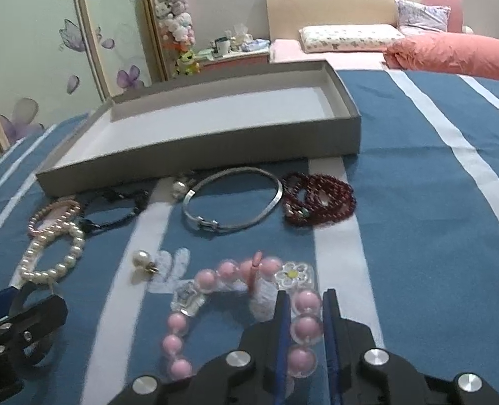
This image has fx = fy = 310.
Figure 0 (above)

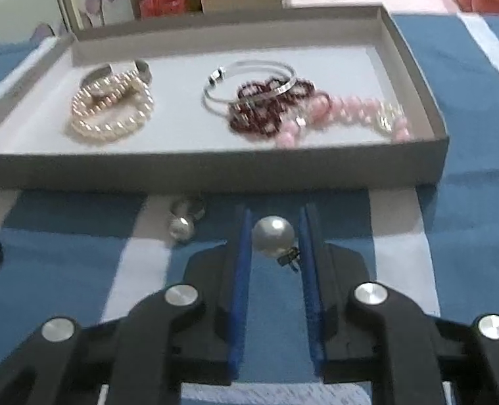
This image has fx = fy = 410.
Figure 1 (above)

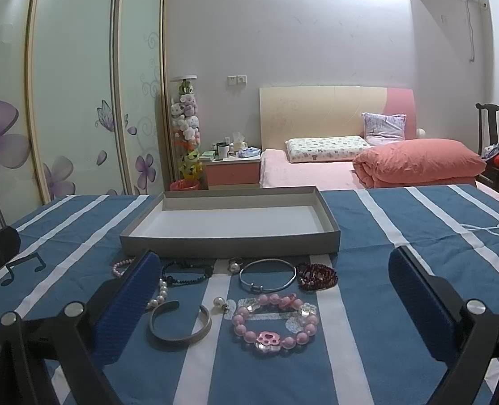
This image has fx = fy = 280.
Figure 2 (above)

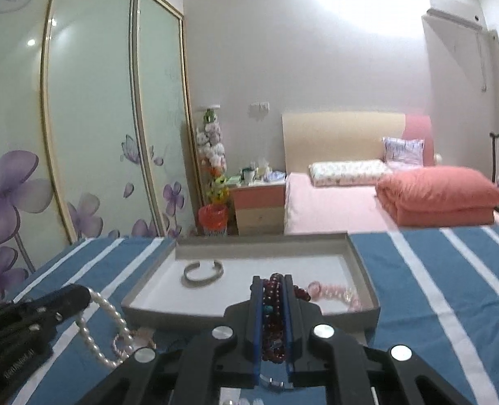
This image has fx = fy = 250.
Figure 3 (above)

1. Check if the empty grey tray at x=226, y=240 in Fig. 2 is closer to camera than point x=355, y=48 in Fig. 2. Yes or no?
Yes.
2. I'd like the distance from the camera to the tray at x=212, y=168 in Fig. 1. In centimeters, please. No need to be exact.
22 cm.
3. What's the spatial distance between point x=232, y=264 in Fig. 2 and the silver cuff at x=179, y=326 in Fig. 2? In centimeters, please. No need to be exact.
11 cm.
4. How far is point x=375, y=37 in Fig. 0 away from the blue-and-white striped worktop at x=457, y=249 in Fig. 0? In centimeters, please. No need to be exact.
183 cm.
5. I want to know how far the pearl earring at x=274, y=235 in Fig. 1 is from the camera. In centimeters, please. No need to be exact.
12 cm.
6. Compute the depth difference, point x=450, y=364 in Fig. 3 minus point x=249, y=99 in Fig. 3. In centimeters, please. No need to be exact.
-205 cm.
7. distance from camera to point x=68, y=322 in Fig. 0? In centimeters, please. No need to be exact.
16 cm.
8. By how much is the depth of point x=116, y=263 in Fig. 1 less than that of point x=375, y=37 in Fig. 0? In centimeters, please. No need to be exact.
132 cm.
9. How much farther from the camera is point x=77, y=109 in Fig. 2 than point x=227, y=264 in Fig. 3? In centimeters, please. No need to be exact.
77 cm.
